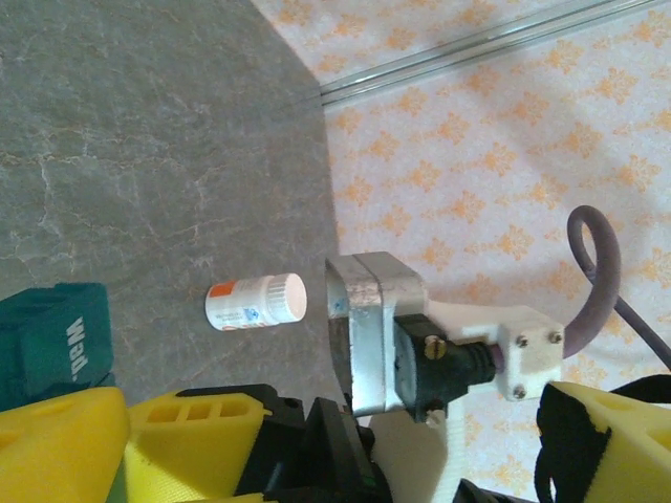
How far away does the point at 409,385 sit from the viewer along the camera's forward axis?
4.10 inches

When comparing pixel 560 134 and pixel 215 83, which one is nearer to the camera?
pixel 215 83

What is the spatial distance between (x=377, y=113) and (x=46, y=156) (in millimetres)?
614

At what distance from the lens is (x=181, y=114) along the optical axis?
38.1 centimetres

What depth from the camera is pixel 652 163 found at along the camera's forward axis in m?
0.60

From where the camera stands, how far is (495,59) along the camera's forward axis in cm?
69.9

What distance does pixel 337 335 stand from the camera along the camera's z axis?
0.13m

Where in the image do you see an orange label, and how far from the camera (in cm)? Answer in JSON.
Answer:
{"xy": [222, 289], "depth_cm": 36.5}

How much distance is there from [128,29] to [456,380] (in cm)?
37.2

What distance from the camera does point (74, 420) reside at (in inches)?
2.92

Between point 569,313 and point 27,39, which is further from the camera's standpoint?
point 569,313

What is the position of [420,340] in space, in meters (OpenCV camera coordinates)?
(0.022, 0.021, 0.099)

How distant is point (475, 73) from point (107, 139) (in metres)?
0.62

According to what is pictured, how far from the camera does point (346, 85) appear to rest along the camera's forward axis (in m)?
0.77

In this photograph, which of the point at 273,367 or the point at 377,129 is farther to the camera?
the point at 377,129

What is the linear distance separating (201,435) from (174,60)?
1.179 feet

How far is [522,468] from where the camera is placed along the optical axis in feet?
2.06

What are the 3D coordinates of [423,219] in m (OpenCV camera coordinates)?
(0.161, -0.057, 0.718)
